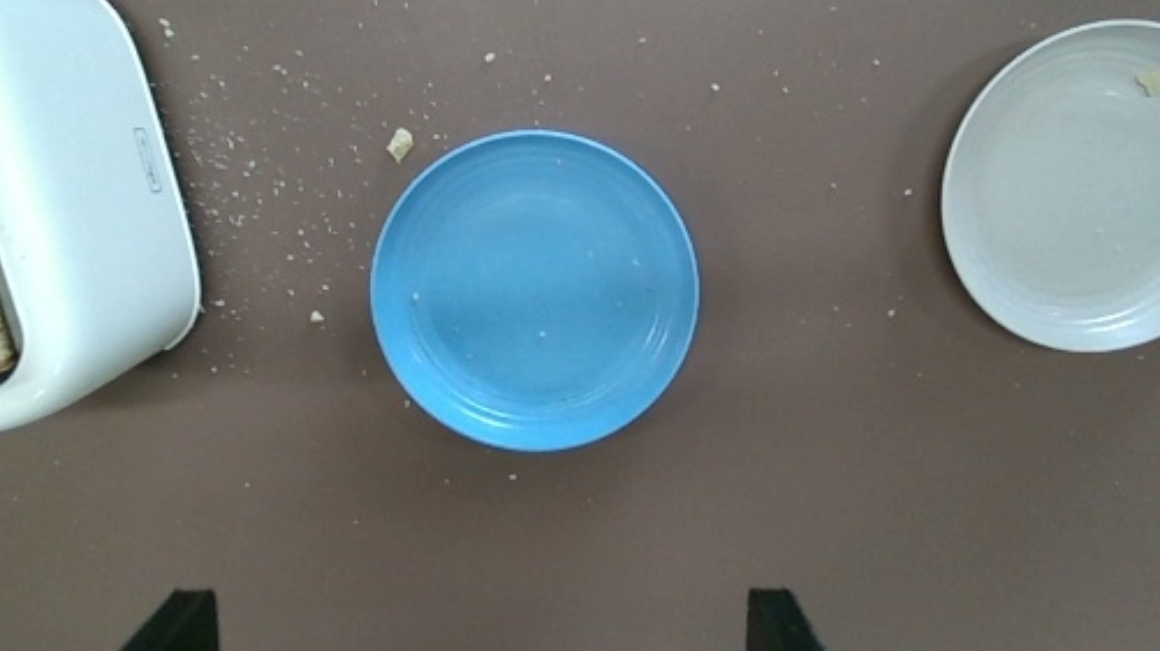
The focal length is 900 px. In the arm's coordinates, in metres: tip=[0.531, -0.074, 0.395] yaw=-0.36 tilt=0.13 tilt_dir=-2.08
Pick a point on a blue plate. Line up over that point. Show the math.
Blue plate: pixel (531, 272)
Going straight down, the gripper lands at: (538, 233)
Gap right in the image ≈ -0.005 m
Gap up in the image ≈ -0.024 m
Image right, in the arm's axes = (cos(yaw), sin(yaw)) = (cos(-0.36), sin(-0.36)) = (0.936, -0.352)
Image up, in the arm's axes = (-sin(yaw), cos(yaw)) = (0.352, 0.936)
Move = gap right * image right + gap up * image up = -0.005 * (0.936, -0.352) + (-0.024) * (0.352, 0.936) = (-0.013, -0.021) m
Target = tip + move = (0.531, -0.074) + (-0.013, -0.021) = (0.518, -0.095) m
Length of the move = sqrt((-0.013)^2 + (-0.021)^2) = 0.025 m
Lined up already (within 0.02 m)? 0.025 >= 0.02, so no
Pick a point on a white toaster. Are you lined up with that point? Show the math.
White toaster: pixel (21, 63)
Going straight down, the gripper lands at: (538, 233)
Gap right in the image ≈ -0.233 m
Gap up in the image ≈ 0.107 m
Image right, in the arm's axes = (cos(yaw), sin(yaw)) = (cos(-0.36), sin(-0.36)) = (0.936, -0.352)
Image up, in the arm's axes = (-sin(yaw), cos(yaw)) = (0.352, 0.936)
Move = gap right * image right + gap up * image up = -0.233 * (0.936, -0.352) + 0.107 * (0.352, 0.936) = (-0.180, 0.182) m
Target = tip + move = (0.531, -0.074) + (-0.180, 0.182) = (0.351, 0.108) m
Length of the move = sqrt((-0.180)^2 + 0.182^2) = 0.256 m
Lined up (within 0.02 m)? 0.256 >= 0.02, so no
